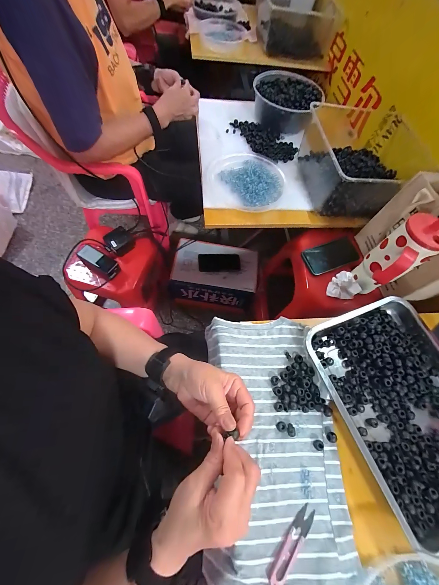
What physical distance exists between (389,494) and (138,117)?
2.979ft

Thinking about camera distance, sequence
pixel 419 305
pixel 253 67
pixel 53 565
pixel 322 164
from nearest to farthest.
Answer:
pixel 53 565
pixel 419 305
pixel 322 164
pixel 253 67

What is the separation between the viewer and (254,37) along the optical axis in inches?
42.00

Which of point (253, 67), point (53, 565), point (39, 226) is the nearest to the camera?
point (53, 565)

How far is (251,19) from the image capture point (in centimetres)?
107.2

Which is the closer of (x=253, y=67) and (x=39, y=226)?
(x=253, y=67)

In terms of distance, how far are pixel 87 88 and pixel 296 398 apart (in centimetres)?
77.3

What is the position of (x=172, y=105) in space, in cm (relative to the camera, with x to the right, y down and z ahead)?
(-12.5, -49.6, 61.8)

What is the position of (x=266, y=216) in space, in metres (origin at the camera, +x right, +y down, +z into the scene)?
(0.129, -0.208, 0.644)

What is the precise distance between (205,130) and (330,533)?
3.277 ft

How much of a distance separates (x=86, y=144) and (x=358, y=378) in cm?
80.0

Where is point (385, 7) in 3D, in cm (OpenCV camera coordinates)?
(62.3, -106.8, 87.6)

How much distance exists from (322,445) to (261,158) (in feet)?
2.469

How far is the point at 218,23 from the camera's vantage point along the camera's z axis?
913mm

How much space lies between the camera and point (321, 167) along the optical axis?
27.61 inches

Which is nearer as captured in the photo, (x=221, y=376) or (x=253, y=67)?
(x=221, y=376)

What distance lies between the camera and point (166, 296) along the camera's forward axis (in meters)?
0.991

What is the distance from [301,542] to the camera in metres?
0.334

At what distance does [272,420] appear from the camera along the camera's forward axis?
0.398 meters

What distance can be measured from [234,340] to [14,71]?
0.705 m

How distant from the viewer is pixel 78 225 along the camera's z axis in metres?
1.130

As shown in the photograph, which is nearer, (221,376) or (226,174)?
(221,376)

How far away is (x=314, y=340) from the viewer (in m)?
0.453
